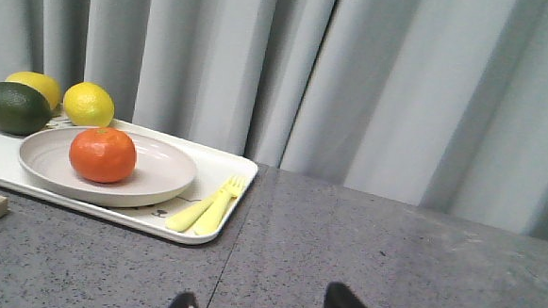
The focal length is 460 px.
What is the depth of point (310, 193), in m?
0.676
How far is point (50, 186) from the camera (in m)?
0.482
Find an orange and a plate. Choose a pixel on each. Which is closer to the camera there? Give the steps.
Orange: pixel (102, 152), depth ≈ 51.6 cm
Plate: pixel (164, 172), depth ≈ 62.8 cm
Depths: 51.6 < 62.8
Closer to the camera: orange
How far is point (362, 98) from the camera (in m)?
0.676
